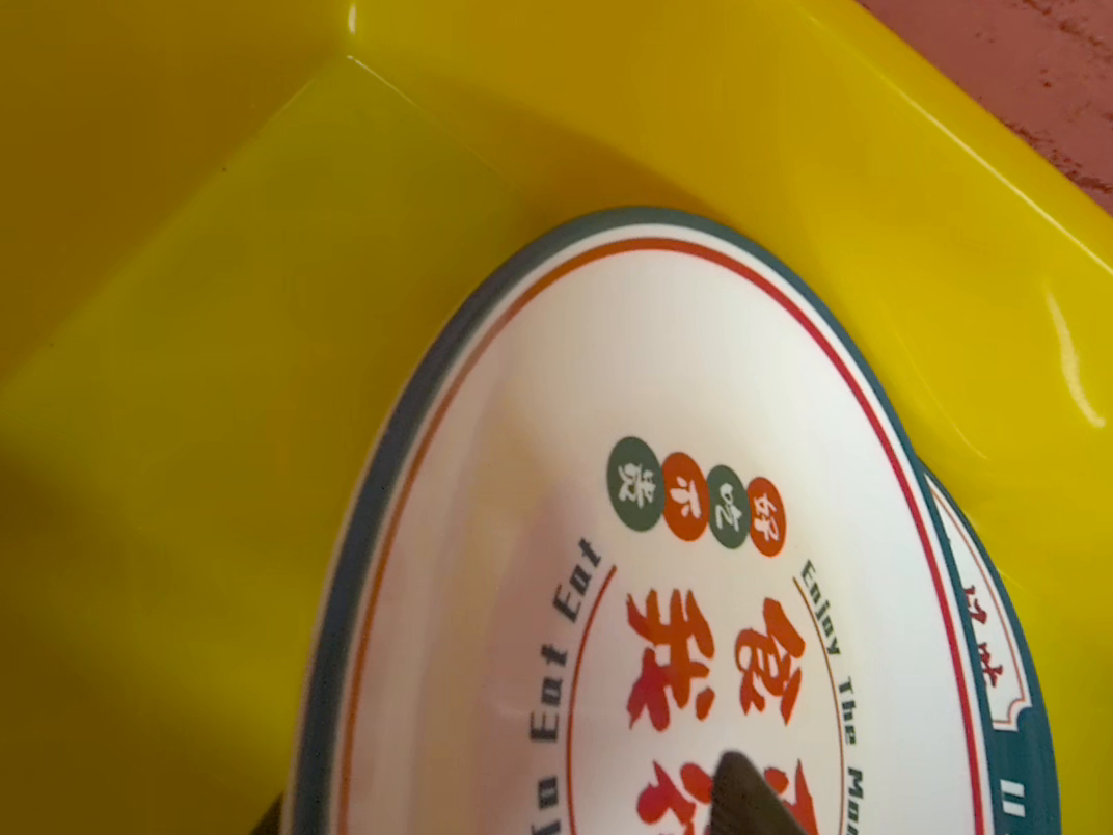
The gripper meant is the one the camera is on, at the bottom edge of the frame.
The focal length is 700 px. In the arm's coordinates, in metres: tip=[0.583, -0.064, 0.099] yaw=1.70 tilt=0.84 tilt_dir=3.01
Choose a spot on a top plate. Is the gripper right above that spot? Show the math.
Top plate: at (646, 571)
Going straight down, the gripper lands at: (499, 789)
Error right in the picture ≈ 0.036 m
Error up in the picture ≈ 0.033 m
Picture right, in the arm's axes = (cos(yaw), sin(yaw)) = (cos(1.70), sin(1.70)) = (-0.129, 0.992)
Picture up, in the arm's axes = (-sin(yaw), cos(yaw)) = (-0.992, -0.129)
Move = error right × picture right + error up × picture up = 0.036 × (-0.129, 0.992) + 0.033 × (-0.992, -0.129) = (-0.037, 0.031) m
New position = tip + move = (0.583, -0.064) + (-0.037, 0.031) = (0.546, -0.033) m
Length of the move = √((-0.037)² + 0.031²) = 0.048 m
Lined up (within 0.02 m)? 0.048 ≥ 0.02, so no
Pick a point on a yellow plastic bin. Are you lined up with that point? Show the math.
Yellow plastic bin: at (16, 104)
Going straight down, the gripper lands at: (499, 789)
Error right in the picture ≈ -0.083 m
Error up in the picture ≈ 0.100 m
Picture right, in the arm's axes = (cos(yaw), sin(yaw)) = (cos(1.70), sin(1.70)) = (-0.129, 0.992)
Picture up, in the arm's axes = (-sin(yaw), cos(yaw)) = (-0.992, -0.129)
Move = error right × picture right + error up × picture up = -0.083 × (-0.129, 0.992) + 0.100 × (-0.992, -0.129) = (-0.088, -0.095) m
New position = tip + move = (0.583, -0.064) + (-0.088, -0.095) = (0.495, -0.159) m
Length of the move = √((-0.088)² + (-0.095)²) = 0.129 m
Lined up (within 0.02 m)? 0.129 ≥ 0.02, so no
